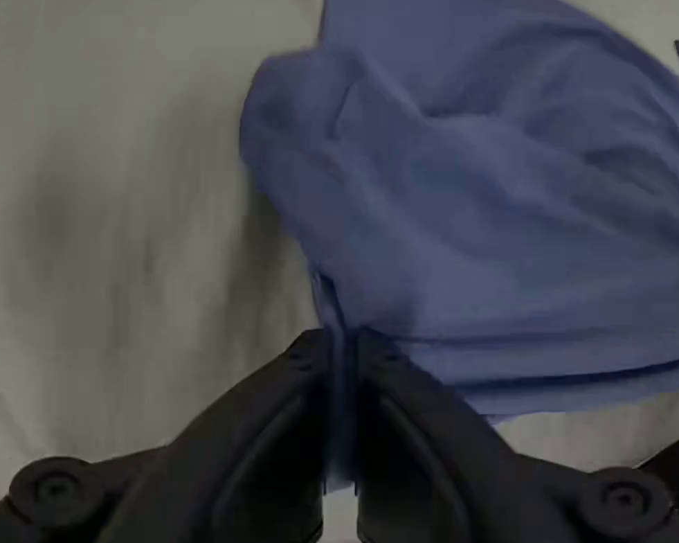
Looking at this photo, is the spot at pixel (113, 59) or the spot at pixel (637, 27) farther from where the picture was taken?
[a] the spot at pixel (637, 27)
[b] the spot at pixel (113, 59)
-> [a]
Looking at this photo, is the spot at pixel (342, 473) or the spot at pixel (248, 113) farther from where the picture was taken?
[a] the spot at pixel (342, 473)
[b] the spot at pixel (248, 113)
-> [b]
Looking at this photo, is the spot at pixel (513, 30) or the spot at pixel (128, 190) farther from where the picture was taken?
[a] the spot at pixel (513, 30)
[b] the spot at pixel (128, 190)
-> [a]
